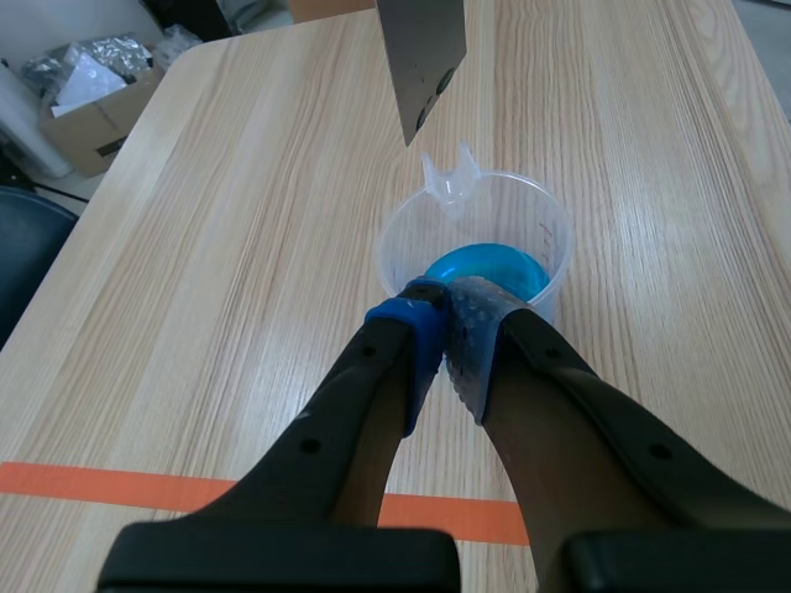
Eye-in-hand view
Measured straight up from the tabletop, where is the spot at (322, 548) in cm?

roughly 22.5 cm

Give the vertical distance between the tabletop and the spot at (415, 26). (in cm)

roughly 20.5 cm

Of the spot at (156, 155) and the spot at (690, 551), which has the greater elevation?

the spot at (690, 551)

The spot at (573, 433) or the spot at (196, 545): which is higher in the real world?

the spot at (196, 545)

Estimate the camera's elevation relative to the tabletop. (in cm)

roughly 26.6 cm

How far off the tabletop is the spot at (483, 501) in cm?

roughly 0.0 cm

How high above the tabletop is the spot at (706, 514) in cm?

roughly 20.6 cm

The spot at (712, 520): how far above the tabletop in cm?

roughly 20.7 cm

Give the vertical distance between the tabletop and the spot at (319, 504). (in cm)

roughly 21.3 cm

